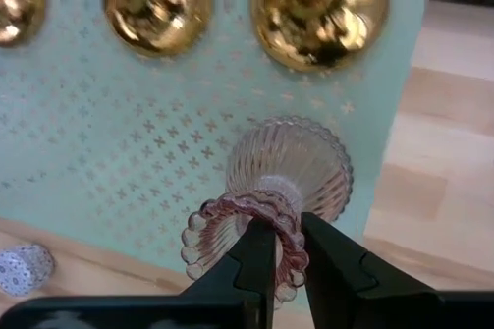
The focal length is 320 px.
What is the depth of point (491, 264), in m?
0.290
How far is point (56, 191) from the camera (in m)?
0.220
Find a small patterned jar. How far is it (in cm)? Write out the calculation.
Position in the image: (23, 266)
Edges: (13, 247), (34, 289)
Size in pixels = √((34 − 13)² + (289 − 247)²) = 47 px
Actual size ≈ 5.8 cm
Depth = focal length × actual size / size in pixels = 320 × 5.8 / 47 = 39.5 cm
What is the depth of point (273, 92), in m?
0.170
